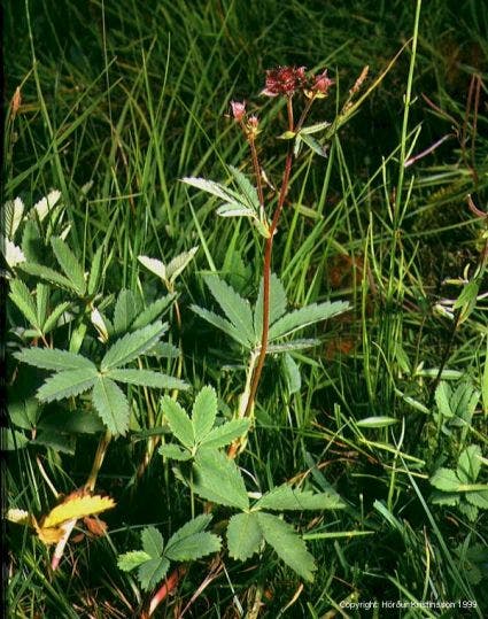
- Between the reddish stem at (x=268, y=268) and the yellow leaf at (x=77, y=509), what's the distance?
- 205 mm
